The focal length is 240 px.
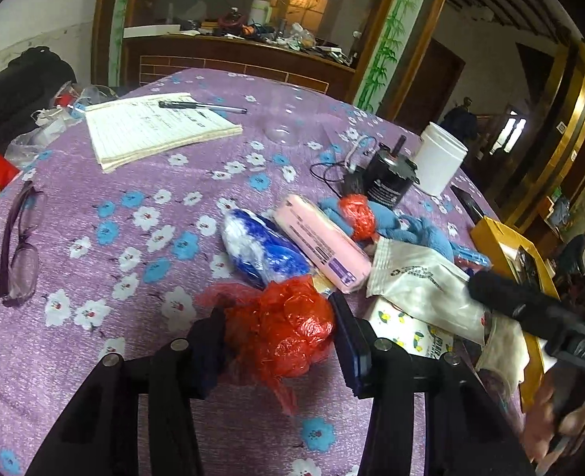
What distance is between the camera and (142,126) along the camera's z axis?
0.243 metres

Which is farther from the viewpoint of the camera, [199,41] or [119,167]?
[199,41]

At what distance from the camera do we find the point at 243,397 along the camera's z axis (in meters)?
0.110

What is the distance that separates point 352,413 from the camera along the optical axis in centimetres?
11.8

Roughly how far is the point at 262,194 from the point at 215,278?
0.097 meters

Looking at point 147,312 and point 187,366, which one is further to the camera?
point 147,312

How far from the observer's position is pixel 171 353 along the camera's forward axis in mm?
72

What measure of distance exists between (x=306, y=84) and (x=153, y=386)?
1.209 metres

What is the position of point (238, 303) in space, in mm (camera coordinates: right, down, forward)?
(-25, 30, 108)

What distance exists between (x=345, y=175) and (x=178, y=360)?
0.248 meters

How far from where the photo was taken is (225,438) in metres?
0.091

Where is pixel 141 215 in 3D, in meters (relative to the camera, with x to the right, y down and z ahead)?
(-0.122, -0.018, 0.169)

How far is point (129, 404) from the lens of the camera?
0.172 ft

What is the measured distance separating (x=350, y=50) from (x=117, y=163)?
4.021 ft

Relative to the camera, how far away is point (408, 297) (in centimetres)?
14.1

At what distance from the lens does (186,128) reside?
0.878 ft

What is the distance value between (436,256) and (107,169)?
29.5 centimetres

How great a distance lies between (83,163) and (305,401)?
29.6 centimetres

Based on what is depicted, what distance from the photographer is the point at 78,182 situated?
0.163 meters

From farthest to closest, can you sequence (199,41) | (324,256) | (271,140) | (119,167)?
1. (199,41)
2. (271,140)
3. (119,167)
4. (324,256)

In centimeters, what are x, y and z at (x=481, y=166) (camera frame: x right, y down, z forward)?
(254.7, -93.6, 240.6)

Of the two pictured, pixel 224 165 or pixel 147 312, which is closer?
pixel 147 312

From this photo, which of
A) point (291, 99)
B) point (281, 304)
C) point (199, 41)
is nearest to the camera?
point (281, 304)
